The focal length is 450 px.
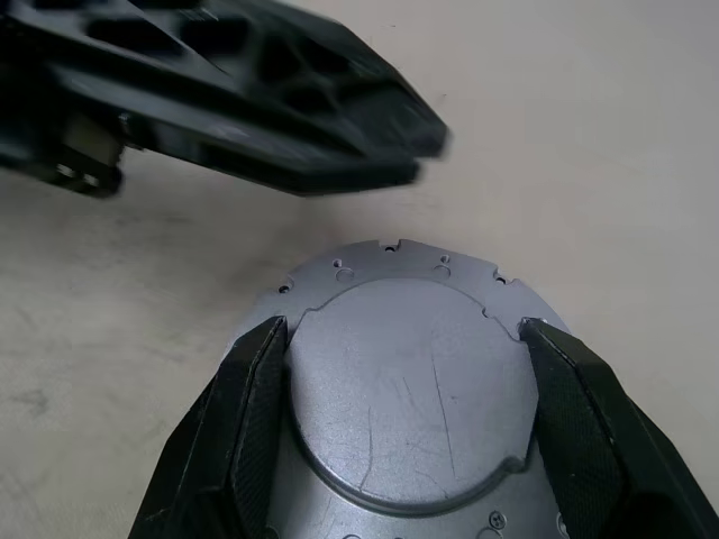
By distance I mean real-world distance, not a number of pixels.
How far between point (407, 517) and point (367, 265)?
0.189 ft

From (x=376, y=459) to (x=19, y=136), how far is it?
8.6cm

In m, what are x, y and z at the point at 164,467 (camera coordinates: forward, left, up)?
(0.065, 0.028, -0.030)

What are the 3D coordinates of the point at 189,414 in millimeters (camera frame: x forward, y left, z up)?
(72, 27, -24)

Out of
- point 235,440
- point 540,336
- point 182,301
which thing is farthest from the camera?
point 182,301

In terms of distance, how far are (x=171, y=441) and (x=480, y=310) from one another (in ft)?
0.230

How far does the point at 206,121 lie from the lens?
0.074 metres

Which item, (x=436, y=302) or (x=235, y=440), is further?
(x=436, y=302)

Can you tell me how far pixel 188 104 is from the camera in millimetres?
74

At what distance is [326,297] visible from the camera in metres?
0.108

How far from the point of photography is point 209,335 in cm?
12.5

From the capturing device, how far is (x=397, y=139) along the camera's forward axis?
85mm

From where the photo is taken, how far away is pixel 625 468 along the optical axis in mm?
63

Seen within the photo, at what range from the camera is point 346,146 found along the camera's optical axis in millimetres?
79

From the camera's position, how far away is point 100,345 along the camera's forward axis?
0.400ft

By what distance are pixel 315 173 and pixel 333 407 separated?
0.047 meters

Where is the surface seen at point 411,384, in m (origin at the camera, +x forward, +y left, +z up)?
(0.093, -0.012, -0.024)

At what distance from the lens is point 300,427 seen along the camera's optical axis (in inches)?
3.47

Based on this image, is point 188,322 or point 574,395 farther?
point 188,322

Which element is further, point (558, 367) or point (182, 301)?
point (182, 301)

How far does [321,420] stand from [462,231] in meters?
0.081

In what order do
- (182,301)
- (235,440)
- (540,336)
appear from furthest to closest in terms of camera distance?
(182,301)
(540,336)
(235,440)
